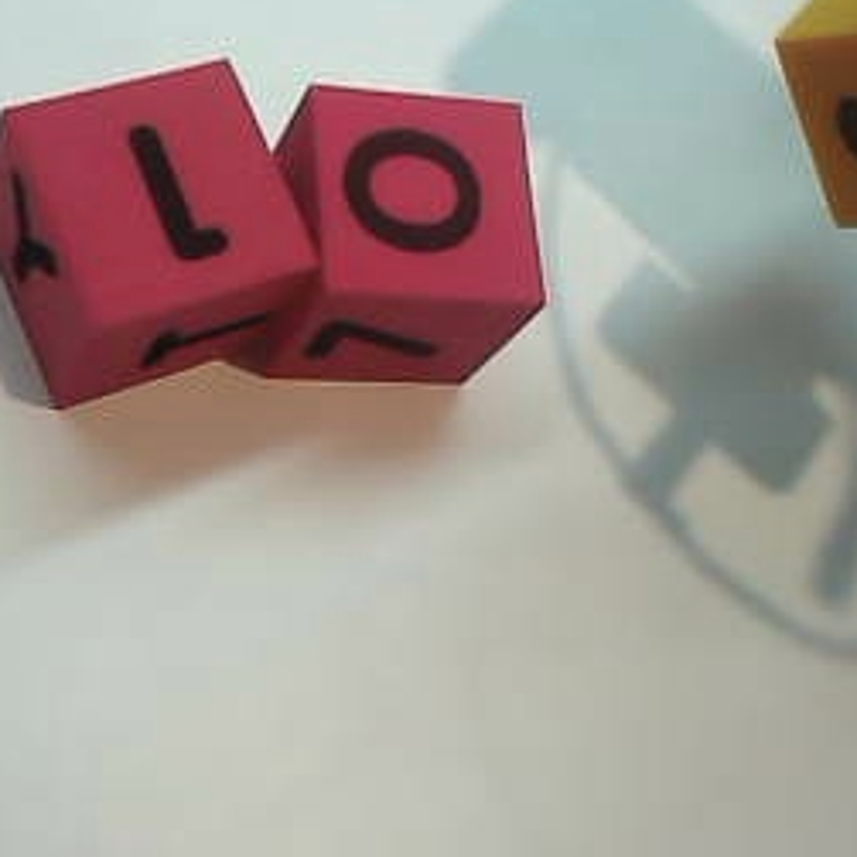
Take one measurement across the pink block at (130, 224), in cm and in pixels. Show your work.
Real size ≈ 6.3 cm
Endpoints: (5, 277), (273, 165)
Apparent size = √((273 - 5)² + (277 - 165)²) = 290 px
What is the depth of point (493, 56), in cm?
41.6
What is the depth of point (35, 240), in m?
0.309
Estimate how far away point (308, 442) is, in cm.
35.9
